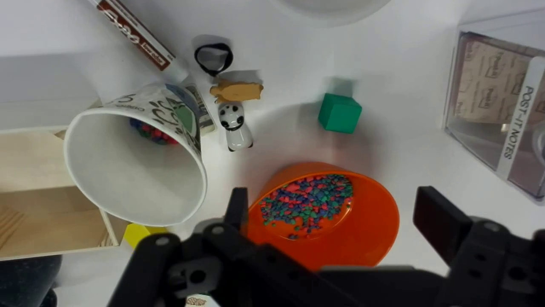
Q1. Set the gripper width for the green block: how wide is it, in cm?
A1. 3.9

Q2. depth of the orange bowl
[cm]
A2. 39.6

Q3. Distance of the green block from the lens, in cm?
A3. 30.1

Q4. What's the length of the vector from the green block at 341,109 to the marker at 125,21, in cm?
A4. 20.0

